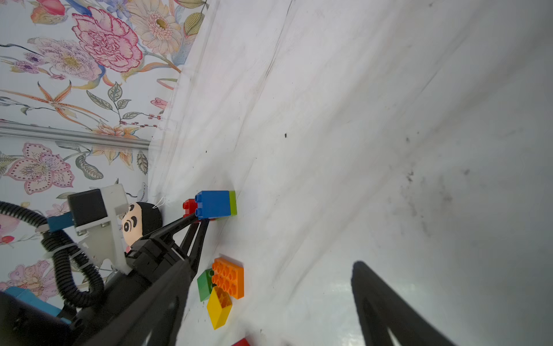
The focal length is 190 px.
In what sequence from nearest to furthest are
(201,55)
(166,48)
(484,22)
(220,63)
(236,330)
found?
(484,22) < (236,330) < (220,63) < (201,55) < (166,48)

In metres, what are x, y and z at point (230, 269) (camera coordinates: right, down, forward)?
(-0.051, 0.124, 0.248)

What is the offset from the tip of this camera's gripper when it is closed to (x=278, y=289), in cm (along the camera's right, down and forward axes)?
(0.8, 6.5, 10.0)

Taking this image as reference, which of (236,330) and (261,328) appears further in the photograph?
(236,330)

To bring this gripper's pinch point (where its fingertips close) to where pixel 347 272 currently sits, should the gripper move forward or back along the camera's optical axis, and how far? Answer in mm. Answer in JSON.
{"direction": "forward", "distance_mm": 49}

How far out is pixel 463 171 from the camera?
3.99 inches

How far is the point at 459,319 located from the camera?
0.325 feet

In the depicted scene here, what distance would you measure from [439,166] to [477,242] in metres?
0.038

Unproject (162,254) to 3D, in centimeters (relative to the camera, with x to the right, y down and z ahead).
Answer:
(-11.5, 8.8, 20.6)

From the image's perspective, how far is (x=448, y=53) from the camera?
0.358 ft

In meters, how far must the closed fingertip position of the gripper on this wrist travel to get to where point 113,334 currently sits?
0.060

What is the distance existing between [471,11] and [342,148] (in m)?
0.096

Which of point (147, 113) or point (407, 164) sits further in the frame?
point (147, 113)

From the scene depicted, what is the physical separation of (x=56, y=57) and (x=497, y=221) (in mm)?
784

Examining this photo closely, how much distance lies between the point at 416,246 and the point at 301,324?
11.9cm

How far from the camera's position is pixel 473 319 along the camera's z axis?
0.095 meters

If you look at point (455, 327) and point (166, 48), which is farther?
point (166, 48)

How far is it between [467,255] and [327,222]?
81 millimetres

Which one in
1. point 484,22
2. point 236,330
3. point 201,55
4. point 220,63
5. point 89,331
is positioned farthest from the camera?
point 201,55

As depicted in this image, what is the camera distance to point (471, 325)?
96 millimetres

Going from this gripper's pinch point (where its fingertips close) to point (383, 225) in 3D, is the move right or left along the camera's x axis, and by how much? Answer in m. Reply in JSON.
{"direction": "right", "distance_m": 0.075}

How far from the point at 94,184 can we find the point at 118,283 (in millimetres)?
746

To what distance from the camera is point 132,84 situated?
1.882 ft

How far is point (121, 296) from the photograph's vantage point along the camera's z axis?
0.181 m

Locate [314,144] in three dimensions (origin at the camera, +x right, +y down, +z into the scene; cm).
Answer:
(4.1, -1.8, 17.5)

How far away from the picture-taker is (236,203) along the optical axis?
26.6 cm

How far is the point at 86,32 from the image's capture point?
1.416 ft
